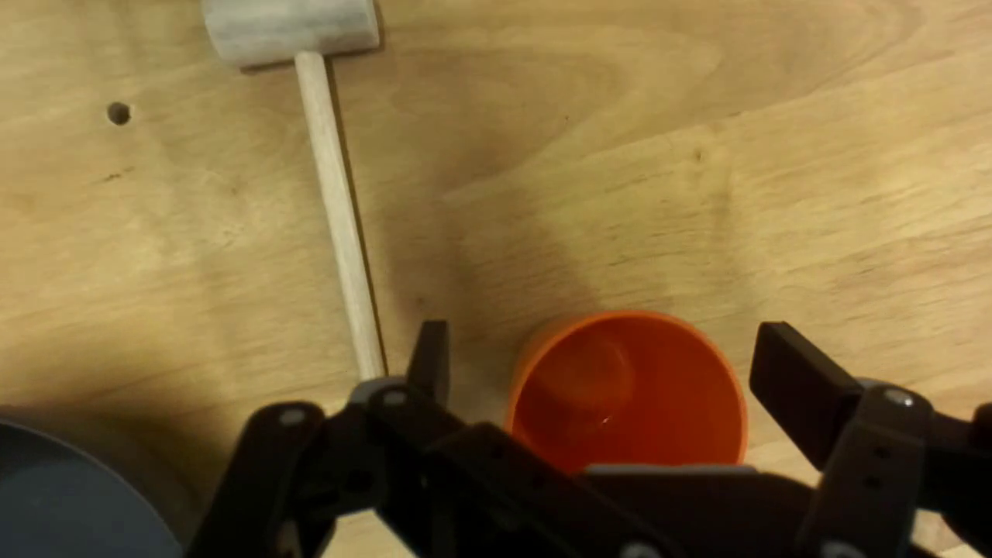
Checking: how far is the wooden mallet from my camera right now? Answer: Close to 218 millimeters.
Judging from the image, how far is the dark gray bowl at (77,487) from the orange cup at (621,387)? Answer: Just about 238 millimeters.
